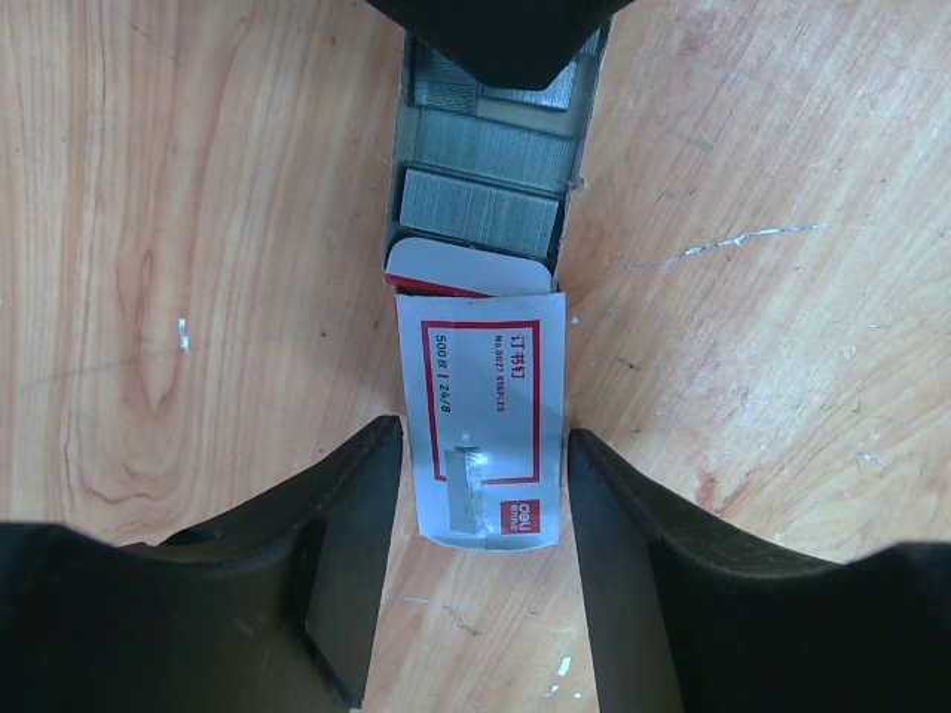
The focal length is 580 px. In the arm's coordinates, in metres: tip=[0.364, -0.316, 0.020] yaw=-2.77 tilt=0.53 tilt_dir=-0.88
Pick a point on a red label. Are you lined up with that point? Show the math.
Red label: at (520, 513)
Spot straight below the gripper: (481, 433)
Offset right in the picture ~ 0.012 m
Offset up in the picture ~ -0.016 m
Picture right, in the arm's axes = (cos(yaw), sin(yaw)) = (cos(-2.77), sin(-2.77)) = (-0.932, -0.363)
Picture up, in the arm's axes = (-sin(yaw), cos(yaw)) = (0.363, -0.932)
Move = offset right * picture right + offset up * picture up = 0.012 * (-0.932, -0.363) + (-0.016) * (0.363, -0.932) = (-0.017, 0.011) m
Target = tip + move = (0.364, -0.316) + (-0.017, 0.011) = (0.347, -0.305) m
Length of the move = sqrt((-0.017)**2 + 0.011**2) = 0.02025 m
Lined up (within 0.02 m)? 0.02025 >= 0.02, so no
